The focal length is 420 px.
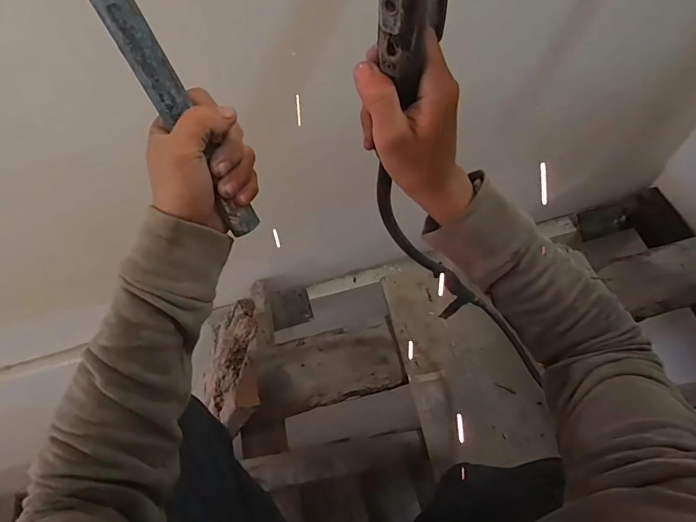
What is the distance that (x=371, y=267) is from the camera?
0.98 m

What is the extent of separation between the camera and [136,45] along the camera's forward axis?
0.971 ft

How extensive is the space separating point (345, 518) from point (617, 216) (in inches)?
35.23

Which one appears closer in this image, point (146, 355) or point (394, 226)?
point (146, 355)

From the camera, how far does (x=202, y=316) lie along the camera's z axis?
37.0 cm

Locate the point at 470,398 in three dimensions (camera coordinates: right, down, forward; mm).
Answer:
(213, 238, 733)

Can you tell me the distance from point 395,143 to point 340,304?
2.420ft

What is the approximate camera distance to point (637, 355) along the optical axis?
35.7 cm

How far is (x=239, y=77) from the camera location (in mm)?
768

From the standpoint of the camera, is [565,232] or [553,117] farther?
[565,232]

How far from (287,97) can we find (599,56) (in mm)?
574

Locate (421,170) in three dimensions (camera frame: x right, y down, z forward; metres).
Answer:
(0.057, -0.071, 0.330)

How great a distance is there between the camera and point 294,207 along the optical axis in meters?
0.88

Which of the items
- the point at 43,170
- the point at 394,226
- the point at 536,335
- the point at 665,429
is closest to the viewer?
the point at 665,429

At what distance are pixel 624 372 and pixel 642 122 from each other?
2.433 feet

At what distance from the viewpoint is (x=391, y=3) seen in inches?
10.20

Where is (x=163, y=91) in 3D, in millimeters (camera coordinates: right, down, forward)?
(-136, -125, 311)

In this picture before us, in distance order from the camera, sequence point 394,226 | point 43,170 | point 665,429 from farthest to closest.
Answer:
point 43,170 → point 394,226 → point 665,429

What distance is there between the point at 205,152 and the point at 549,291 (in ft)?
1.03

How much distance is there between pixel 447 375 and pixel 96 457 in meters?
0.58

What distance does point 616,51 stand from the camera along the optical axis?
29.65 inches

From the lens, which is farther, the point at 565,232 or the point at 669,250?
the point at 565,232

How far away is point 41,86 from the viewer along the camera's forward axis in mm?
705
